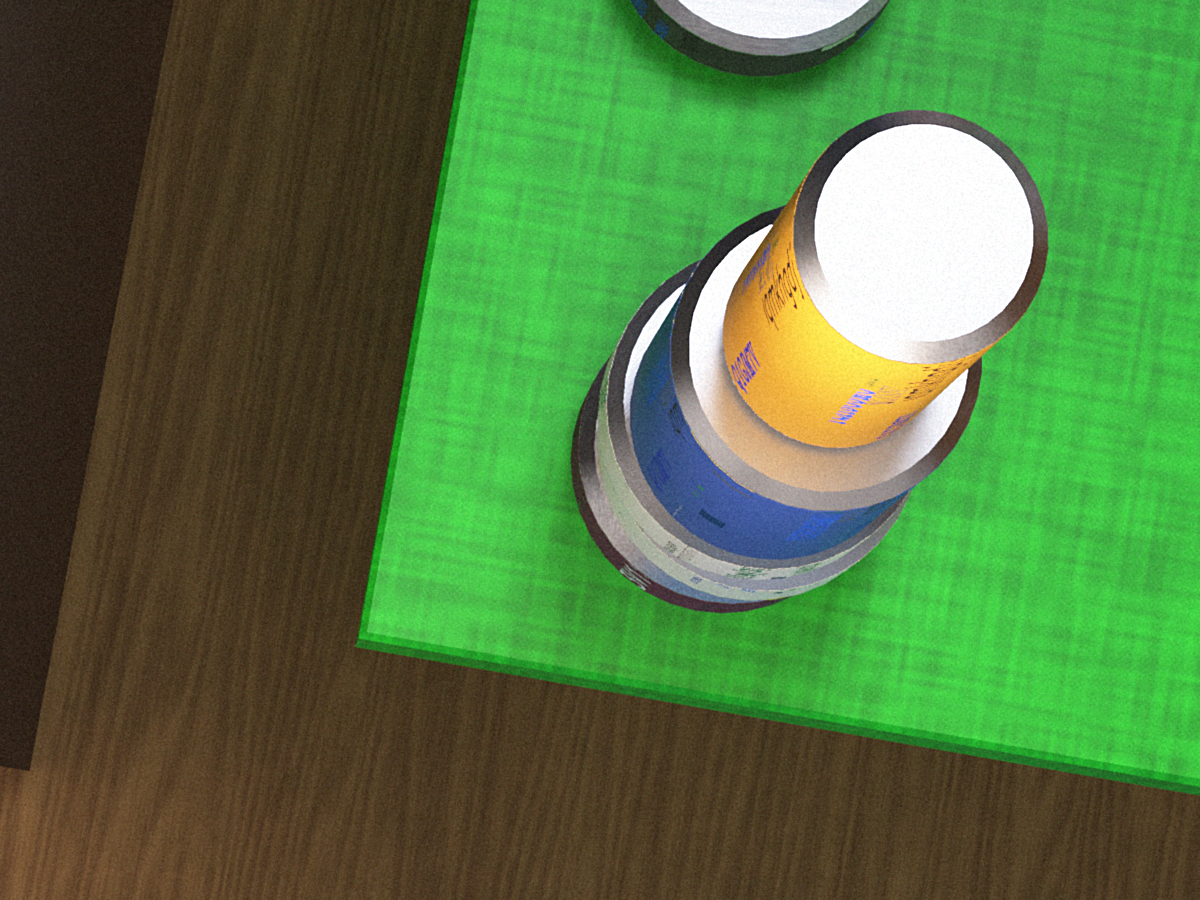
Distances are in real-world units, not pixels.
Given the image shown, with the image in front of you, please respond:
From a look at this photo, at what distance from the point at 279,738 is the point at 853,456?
968 mm

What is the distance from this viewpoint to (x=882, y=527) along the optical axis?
117.8cm

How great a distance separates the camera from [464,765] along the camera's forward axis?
6.474 ft

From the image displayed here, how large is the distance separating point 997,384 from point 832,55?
0.10 meters

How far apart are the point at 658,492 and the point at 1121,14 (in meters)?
0.24

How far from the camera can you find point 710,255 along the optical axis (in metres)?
1.04

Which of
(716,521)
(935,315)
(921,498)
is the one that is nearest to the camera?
(935,315)

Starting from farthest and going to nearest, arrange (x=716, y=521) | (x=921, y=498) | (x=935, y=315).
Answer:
(x=921, y=498)
(x=716, y=521)
(x=935, y=315)

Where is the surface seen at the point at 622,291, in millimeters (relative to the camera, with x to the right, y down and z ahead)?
(6, -45, 1249)

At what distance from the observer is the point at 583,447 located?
3.969 ft

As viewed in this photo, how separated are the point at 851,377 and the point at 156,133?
110.6 centimetres

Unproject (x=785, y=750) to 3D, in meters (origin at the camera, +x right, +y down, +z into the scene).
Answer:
(0.084, 0.135, 1.987)

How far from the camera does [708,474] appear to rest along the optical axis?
1048 mm

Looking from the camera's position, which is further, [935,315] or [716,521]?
[716,521]

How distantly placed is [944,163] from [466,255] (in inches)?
14.19

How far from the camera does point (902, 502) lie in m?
1.18

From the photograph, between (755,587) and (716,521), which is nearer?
(716,521)

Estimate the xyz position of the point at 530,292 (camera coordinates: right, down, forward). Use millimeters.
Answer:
(-20, -45, 1247)

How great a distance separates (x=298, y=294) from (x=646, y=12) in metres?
0.77

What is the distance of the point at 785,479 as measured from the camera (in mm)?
1027

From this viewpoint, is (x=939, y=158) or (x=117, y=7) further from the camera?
(x=117, y=7)

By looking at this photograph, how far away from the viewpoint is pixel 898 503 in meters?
1.15

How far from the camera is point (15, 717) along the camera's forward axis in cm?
177.5
